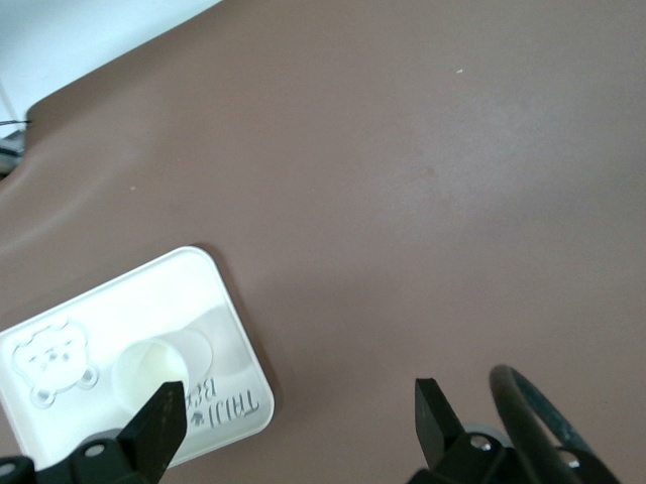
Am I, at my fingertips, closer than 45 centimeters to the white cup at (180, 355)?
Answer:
Yes.
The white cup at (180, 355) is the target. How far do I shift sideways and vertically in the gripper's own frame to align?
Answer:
15.2 centimeters left and 10.0 centimeters down.
